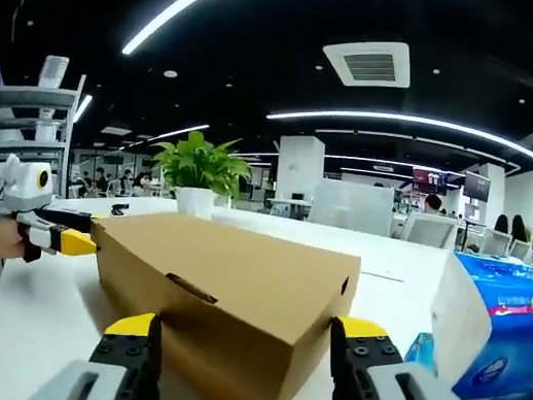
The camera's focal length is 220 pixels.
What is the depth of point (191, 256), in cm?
14.7
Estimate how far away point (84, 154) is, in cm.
474.3
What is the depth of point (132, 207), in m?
1.052
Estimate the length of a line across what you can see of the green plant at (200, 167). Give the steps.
True size ≈ 17.5 cm
Edges: (197, 187), (205, 140)
Size in the image = √((205 - 197)² + (187 - 140)²) = 48 px
